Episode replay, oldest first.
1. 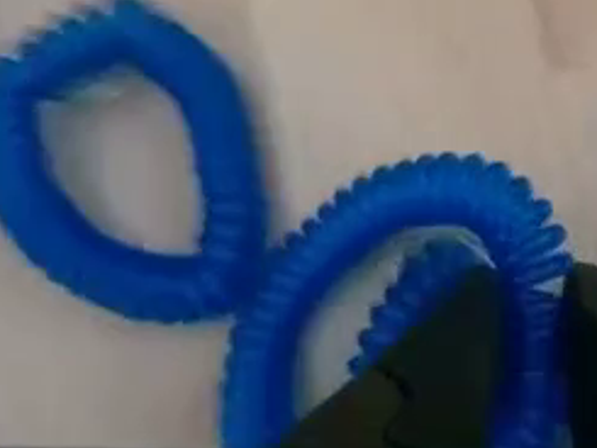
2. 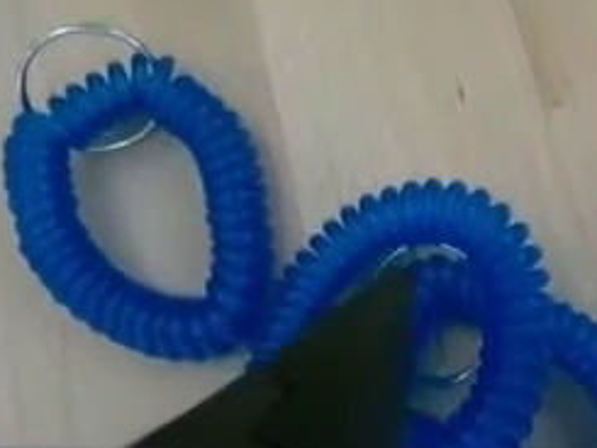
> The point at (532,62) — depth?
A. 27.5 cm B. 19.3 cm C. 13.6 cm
C.
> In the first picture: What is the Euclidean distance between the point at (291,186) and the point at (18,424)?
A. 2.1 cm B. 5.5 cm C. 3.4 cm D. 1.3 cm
B.
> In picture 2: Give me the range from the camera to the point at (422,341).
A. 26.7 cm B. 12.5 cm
B.
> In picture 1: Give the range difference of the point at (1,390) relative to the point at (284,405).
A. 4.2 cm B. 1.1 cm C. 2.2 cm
C.
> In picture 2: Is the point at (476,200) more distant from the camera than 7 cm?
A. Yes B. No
A.
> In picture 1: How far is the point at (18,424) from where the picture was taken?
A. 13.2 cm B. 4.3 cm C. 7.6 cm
A.
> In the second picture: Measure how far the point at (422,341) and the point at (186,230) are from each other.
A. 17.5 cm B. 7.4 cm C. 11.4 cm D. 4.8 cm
D.
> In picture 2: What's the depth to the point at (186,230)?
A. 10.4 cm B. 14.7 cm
B.
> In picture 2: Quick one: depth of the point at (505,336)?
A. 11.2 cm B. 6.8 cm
A.
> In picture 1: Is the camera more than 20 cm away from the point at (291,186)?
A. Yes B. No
B.
